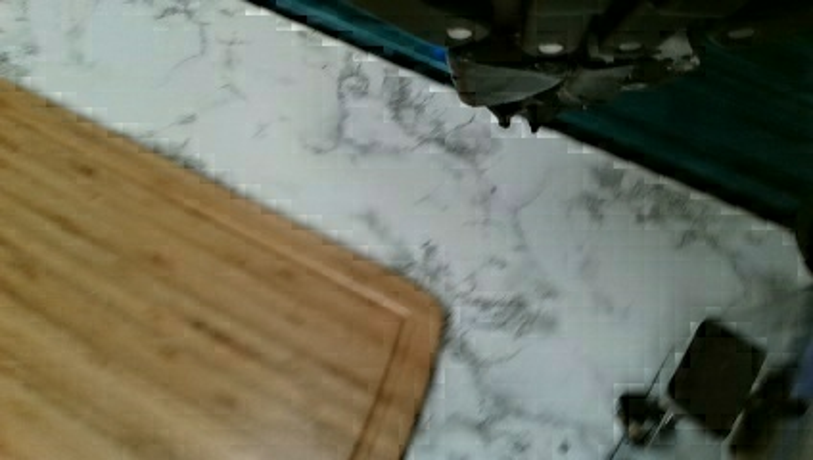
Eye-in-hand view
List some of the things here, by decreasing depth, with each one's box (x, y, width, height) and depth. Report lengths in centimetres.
wooden cutting board: [0, 82, 441, 378], 36.5 cm
black plastic object: [617, 393, 50, 54], 30.7 cm
black plastic object: [667, 320, 98, 117], 22.1 cm
black plastic object: [729, 366, 78, 88], 21.6 cm

